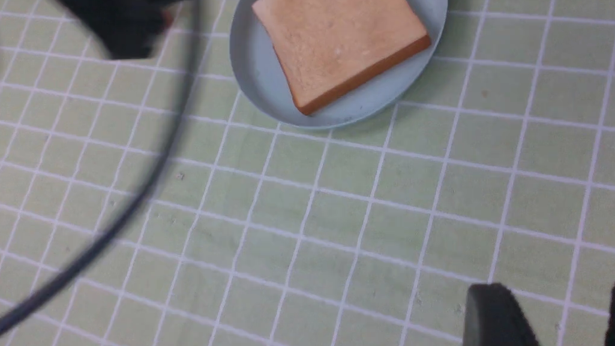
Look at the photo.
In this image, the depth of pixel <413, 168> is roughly 16 inches.
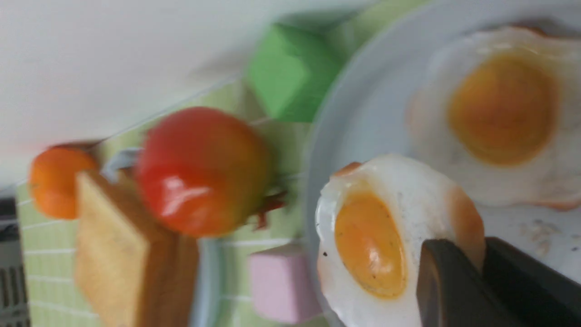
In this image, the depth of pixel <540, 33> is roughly 6 inches.
